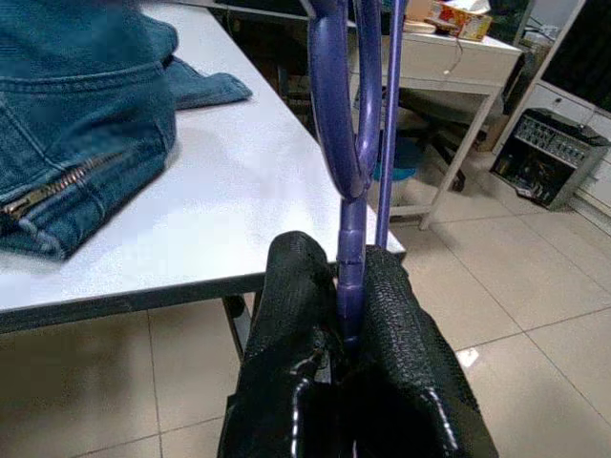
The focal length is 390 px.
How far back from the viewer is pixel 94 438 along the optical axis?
76.6 cm

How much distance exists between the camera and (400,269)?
7.9 cm

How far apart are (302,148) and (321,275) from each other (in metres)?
0.312

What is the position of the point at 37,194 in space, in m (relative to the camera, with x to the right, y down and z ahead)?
(-0.148, -0.018, 0.214)

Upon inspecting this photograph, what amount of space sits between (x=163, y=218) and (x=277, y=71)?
2.711 feet

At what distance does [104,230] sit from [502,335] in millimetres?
1163

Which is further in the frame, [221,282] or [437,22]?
[437,22]

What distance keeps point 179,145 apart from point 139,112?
0.067 m

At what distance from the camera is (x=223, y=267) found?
23.3 cm

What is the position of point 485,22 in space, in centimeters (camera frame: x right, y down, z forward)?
(49.3, -55.4, 104.3)

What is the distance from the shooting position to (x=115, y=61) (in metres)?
0.243

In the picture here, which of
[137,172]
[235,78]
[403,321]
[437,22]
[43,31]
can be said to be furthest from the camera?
[437,22]

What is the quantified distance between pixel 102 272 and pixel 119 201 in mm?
62

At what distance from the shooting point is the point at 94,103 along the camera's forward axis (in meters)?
0.241

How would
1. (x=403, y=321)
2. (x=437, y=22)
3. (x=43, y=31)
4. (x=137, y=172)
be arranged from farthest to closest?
(x=437, y=22) > (x=137, y=172) > (x=43, y=31) > (x=403, y=321)

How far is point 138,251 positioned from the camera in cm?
22.9

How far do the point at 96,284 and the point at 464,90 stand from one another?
3.800 feet

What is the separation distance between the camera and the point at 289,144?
0.376 m

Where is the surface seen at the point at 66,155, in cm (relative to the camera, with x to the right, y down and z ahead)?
(-14.2, -4.2, 23.0)

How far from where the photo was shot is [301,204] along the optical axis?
0.301 metres

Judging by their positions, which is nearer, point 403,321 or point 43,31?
point 403,321

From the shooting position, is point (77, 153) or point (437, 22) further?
point (437, 22)

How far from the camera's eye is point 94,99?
24.0 cm
